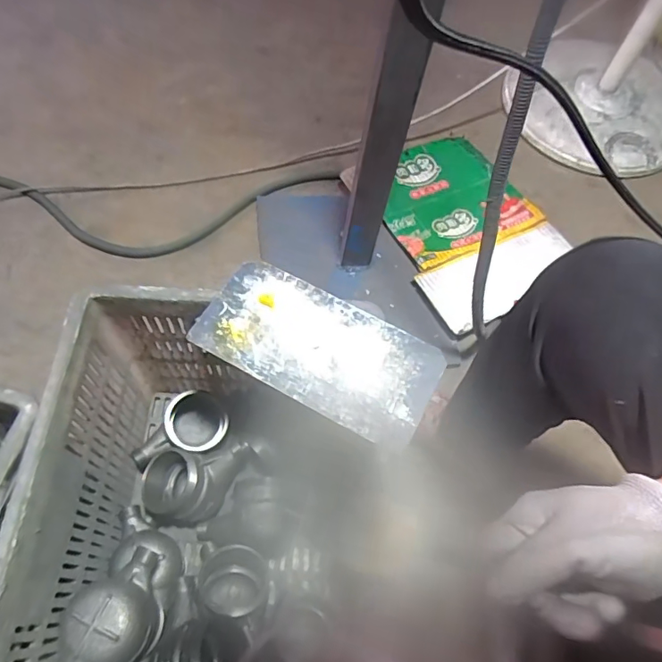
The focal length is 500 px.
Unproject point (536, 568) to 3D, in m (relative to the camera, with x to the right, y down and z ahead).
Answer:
(0.115, 0.133, 0.279)

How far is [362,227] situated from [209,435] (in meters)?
0.363

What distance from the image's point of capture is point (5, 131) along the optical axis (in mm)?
936

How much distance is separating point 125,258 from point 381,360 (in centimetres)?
53.8

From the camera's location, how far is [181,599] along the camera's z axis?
52.1cm

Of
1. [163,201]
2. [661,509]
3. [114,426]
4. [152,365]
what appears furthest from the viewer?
[163,201]

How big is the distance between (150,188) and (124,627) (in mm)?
702

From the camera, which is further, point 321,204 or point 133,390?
point 321,204

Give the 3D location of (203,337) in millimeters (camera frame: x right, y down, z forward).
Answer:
(-124, 6, 483)

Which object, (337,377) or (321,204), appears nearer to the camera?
(337,377)

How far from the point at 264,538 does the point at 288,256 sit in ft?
1.407

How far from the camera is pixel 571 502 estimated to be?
0.951 feet

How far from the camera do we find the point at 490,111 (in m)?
0.983

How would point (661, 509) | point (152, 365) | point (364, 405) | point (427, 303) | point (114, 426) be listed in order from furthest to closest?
1. point (427, 303)
2. point (152, 365)
3. point (114, 426)
4. point (364, 405)
5. point (661, 509)

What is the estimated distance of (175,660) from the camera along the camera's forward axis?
1.526 feet

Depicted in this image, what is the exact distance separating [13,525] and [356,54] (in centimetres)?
102.6

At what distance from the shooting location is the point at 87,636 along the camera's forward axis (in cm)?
43.3

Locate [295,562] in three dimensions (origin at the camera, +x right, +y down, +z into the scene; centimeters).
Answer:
(-4.6, 29.9, 63.7)

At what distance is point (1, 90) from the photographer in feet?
3.173

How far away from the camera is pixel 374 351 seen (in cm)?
49.4

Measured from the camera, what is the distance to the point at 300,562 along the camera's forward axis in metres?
0.637

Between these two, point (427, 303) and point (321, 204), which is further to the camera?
point (321, 204)

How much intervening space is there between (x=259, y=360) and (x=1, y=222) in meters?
0.634
